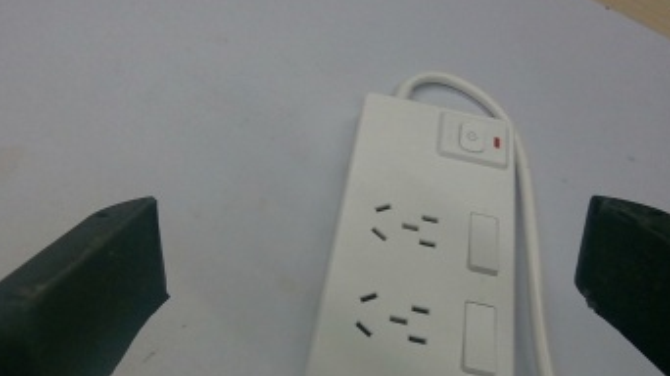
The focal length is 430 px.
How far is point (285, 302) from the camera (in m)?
0.21
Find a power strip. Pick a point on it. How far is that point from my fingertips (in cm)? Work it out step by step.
Where the fingertips would meet: at (361, 216), depth: about 11.2 cm
Power strip: at (410, 357), depth: about 17.7 cm
Forward = object depth - fingertip depth = 17.7 - 11.2 = 6.5 cm
Right of the fingertips: about 2.6 cm
Down from the fingertips: about 6.4 cm
Straight-line distance = sqrt(forward^2 + right^2 + down^2) = sqrt(6.5^2 + 2.6^2 + 6.4^2) = 9.5 cm
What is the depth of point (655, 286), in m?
0.07
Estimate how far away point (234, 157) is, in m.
0.24
